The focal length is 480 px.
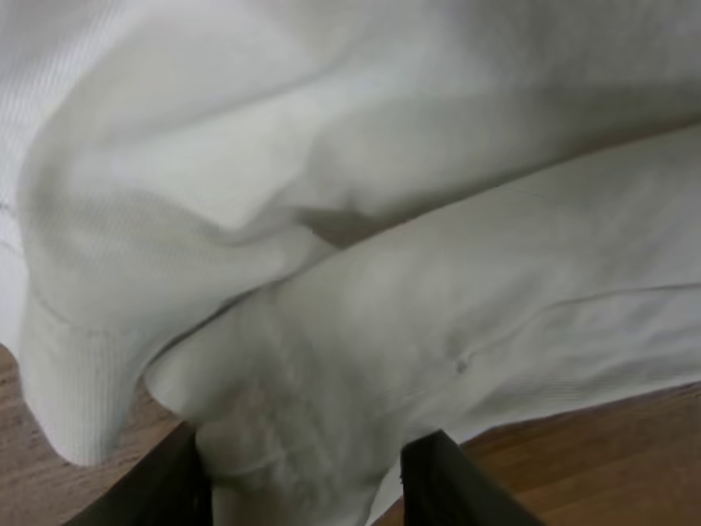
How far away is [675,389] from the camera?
4.98 inches

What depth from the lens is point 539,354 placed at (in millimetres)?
104

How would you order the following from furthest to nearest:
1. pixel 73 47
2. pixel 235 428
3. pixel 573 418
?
pixel 573 418 → pixel 235 428 → pixel 73 47

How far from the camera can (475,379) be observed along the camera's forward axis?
0.332 ft

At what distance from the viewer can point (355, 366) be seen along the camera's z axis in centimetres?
8.8

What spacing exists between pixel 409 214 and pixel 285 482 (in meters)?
0.054

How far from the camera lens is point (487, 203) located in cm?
9.0

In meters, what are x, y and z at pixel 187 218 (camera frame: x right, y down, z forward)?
(-0.026, -0.007, 0.075)

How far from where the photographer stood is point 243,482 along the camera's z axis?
0.084 m

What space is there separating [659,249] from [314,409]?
0.076m

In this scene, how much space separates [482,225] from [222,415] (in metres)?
0.059

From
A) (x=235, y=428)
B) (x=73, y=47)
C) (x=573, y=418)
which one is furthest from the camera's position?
(x=573, y=418)

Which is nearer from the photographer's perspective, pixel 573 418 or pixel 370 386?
pixel 370 386

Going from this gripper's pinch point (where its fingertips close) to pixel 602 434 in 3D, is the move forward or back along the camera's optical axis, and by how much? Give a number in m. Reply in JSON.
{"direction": "forward", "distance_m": 0.034}

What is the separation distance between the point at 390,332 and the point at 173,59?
5.8cm

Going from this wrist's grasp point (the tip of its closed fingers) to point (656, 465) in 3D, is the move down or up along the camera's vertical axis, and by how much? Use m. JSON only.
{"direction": "down", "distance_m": 0.024}

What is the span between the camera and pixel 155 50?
64 mm

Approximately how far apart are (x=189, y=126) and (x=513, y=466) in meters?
0.114

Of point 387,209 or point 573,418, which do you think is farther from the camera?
point 573,418

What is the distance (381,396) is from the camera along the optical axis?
91 mm

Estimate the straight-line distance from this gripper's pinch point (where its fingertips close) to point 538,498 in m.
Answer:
0.080

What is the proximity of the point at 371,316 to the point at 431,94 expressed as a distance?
0.130ft

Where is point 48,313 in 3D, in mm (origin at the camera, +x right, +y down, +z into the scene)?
(-49, 8, 73)

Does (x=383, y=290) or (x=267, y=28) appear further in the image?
(x=383, y=290)

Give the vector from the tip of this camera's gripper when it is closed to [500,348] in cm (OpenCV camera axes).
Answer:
(3.9, -1.6, 0.5)

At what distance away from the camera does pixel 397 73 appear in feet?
0.247

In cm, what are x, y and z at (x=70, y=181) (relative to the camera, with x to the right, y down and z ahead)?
(-4.2, -1.2, 6.8)
